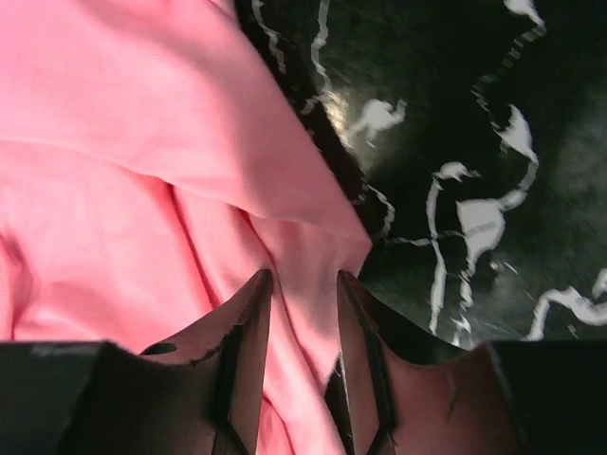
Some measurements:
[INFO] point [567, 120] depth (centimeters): 10.0
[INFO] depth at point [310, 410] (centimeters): 17.8
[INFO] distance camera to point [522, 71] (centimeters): 9.9
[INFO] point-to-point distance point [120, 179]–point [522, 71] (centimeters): 16.1
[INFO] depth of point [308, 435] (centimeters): 18.8
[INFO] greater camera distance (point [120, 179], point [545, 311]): point [120, 179]
